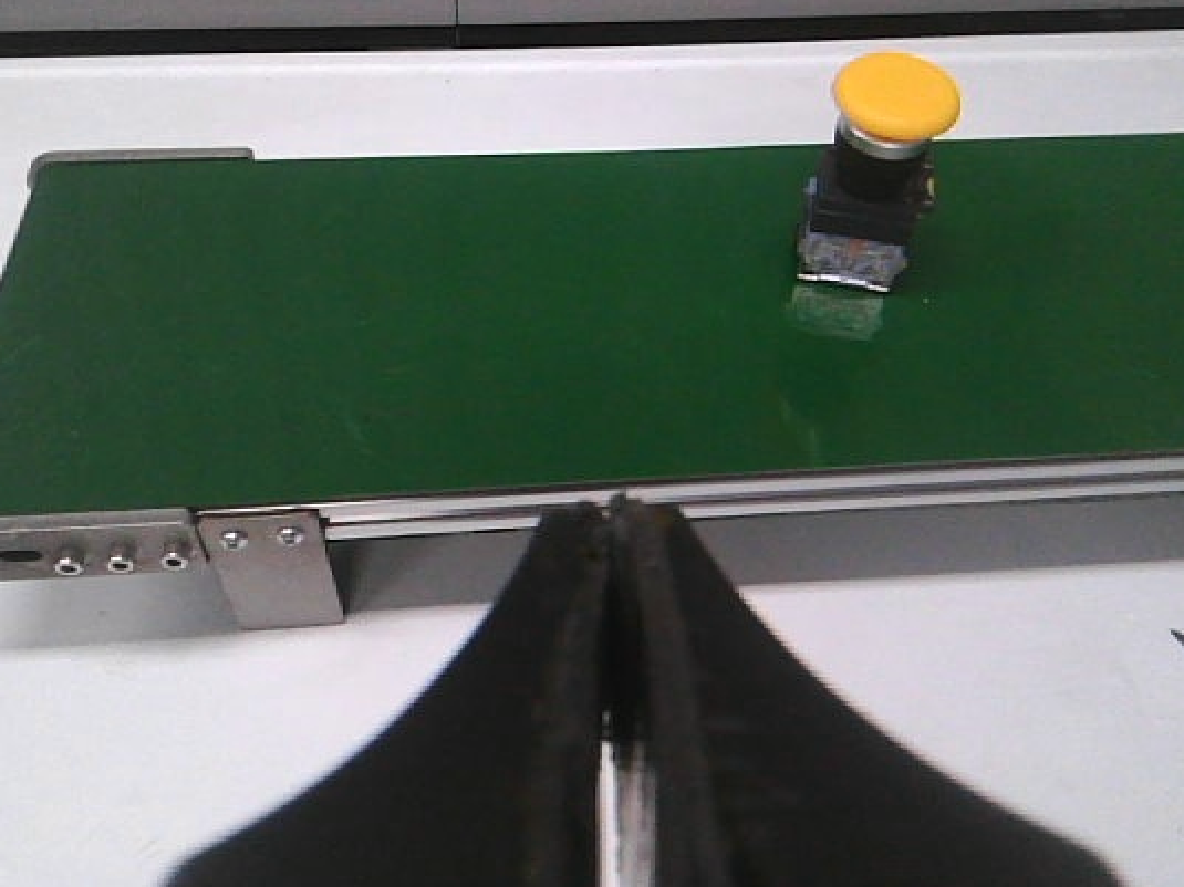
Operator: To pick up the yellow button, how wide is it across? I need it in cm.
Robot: My estimate is 3.9 centimeters.
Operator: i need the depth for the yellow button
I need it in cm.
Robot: The camera is 34.3 centimeters from the yellow button.
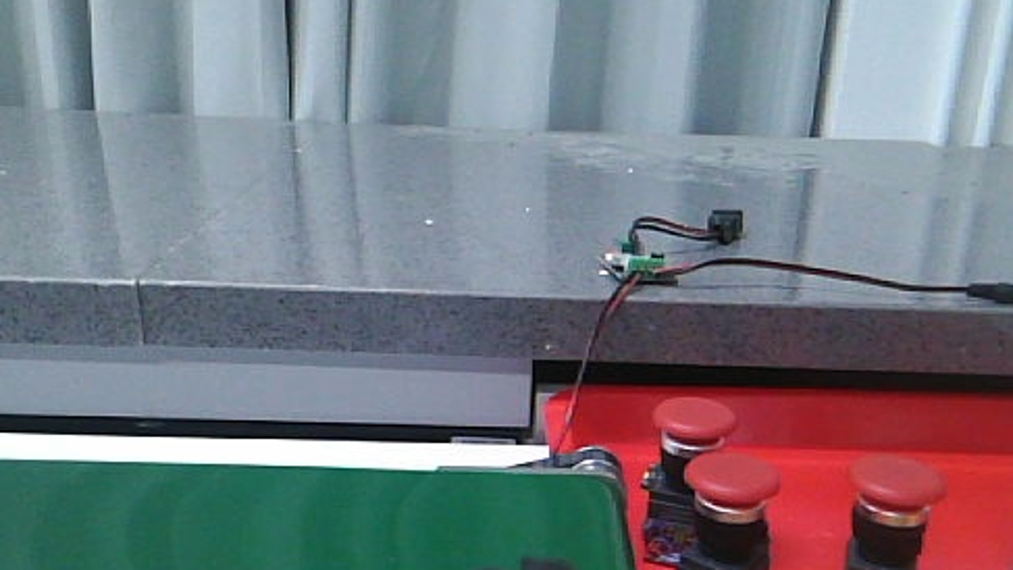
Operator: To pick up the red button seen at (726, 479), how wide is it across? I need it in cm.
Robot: My estimate is 3.6 centimeters.
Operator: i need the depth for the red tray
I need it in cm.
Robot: The camera is 60.8 centimeters from the red tray.
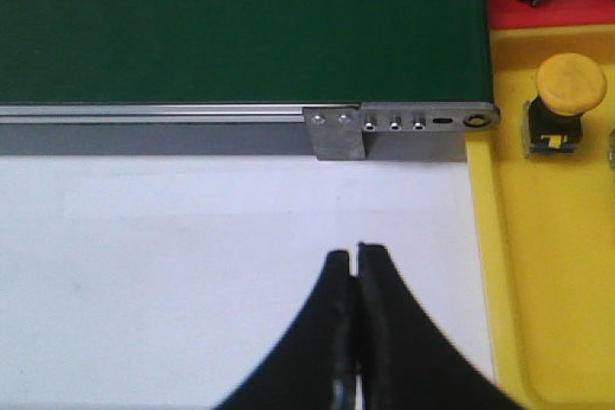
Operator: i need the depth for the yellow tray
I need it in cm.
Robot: The camera is 33.2 centimeters from the yellow tray.
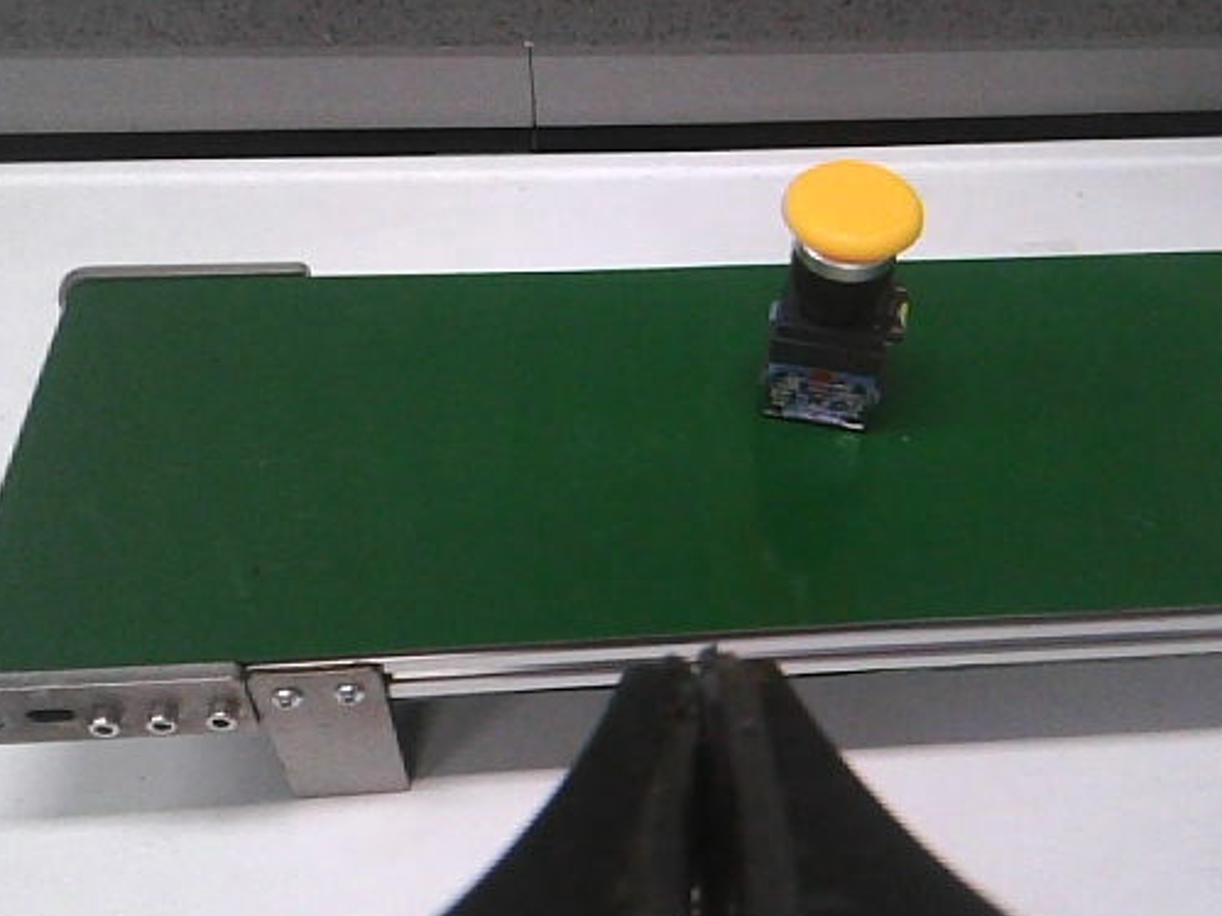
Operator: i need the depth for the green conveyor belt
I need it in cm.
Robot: The camera is 35.5 centimeters from the green conveyor belt.
